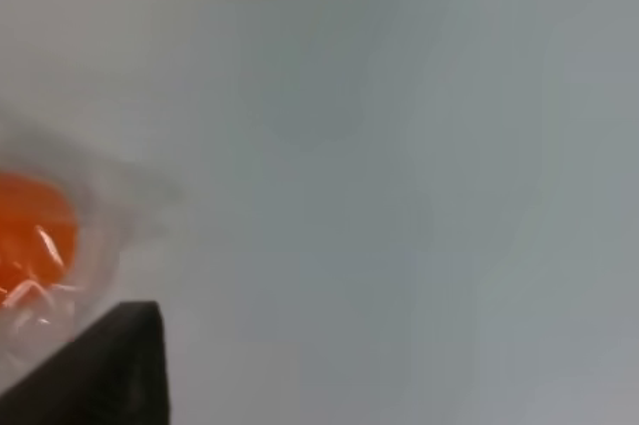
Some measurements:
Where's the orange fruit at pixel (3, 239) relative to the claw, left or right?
The orange fruit at pixel (3, 239) lies to the gripper's left.

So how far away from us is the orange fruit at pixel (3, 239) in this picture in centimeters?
The range from the camera to the orange fruit at pixel (3, 239) is 49.9 cm.

